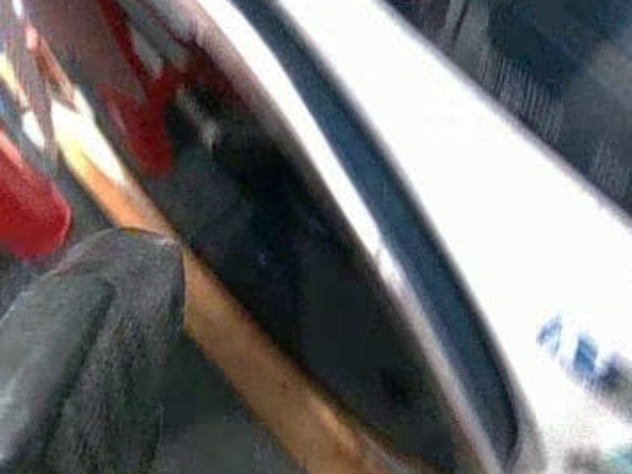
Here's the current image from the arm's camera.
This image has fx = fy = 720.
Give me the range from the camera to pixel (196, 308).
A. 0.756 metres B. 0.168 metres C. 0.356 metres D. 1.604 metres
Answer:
A
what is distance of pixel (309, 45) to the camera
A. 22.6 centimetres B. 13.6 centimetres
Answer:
A
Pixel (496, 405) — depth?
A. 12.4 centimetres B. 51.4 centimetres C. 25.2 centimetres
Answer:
C
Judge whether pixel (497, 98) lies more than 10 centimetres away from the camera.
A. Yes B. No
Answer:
A
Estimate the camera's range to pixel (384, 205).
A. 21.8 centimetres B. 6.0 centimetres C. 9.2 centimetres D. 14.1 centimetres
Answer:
A
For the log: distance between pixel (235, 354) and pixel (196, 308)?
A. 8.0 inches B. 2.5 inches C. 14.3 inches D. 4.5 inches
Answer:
B
